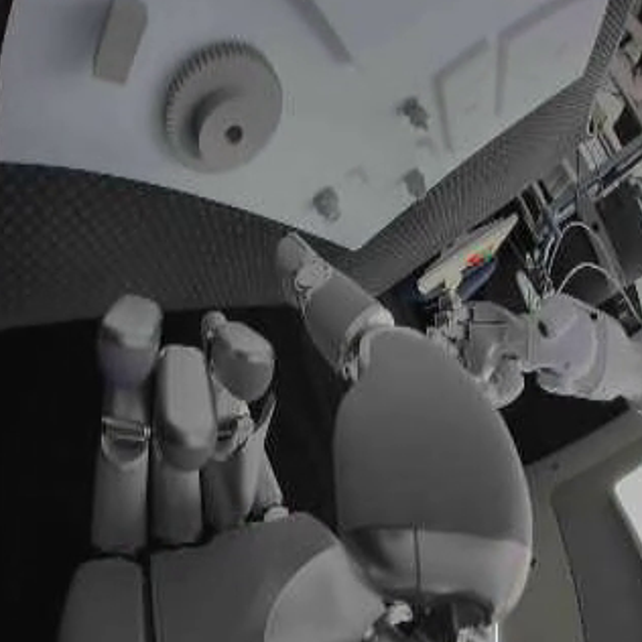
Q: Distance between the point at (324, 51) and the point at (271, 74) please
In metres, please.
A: 0.034 metres
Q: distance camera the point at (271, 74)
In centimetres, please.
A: 11.3 centimetres
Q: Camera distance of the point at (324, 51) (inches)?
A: 4.9 inches
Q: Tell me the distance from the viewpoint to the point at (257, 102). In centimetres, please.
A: 11.6 centimetres
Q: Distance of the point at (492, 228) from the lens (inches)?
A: 47.6 inches
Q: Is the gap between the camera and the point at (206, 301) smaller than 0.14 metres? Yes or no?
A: no
